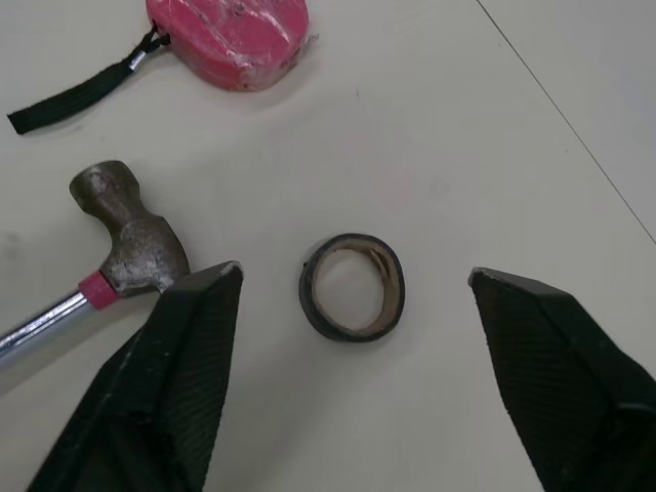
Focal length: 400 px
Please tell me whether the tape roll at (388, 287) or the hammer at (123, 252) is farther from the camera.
the tape roll

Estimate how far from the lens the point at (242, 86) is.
6.4 inches

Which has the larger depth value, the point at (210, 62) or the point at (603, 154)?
the point at (603, 154)

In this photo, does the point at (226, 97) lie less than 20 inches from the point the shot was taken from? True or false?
true

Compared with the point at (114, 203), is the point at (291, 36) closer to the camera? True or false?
false

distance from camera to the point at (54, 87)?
5.8 inches

